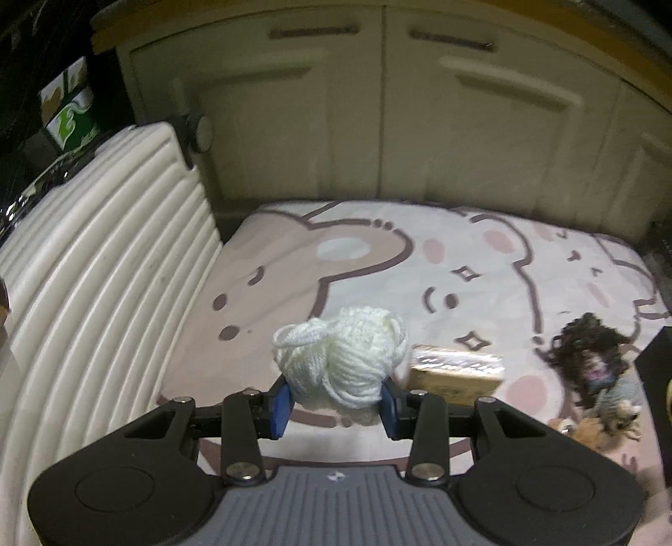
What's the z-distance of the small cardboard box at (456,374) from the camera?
212 mm

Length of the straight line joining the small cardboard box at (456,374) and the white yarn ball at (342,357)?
126 mm

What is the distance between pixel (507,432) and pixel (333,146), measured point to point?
415 mm

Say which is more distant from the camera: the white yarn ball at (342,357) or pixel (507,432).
the white yarn ball at (342,357)

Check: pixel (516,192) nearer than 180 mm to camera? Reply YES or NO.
NO

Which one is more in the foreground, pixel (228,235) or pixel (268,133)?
pixel (268,133)

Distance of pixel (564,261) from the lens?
368 mm

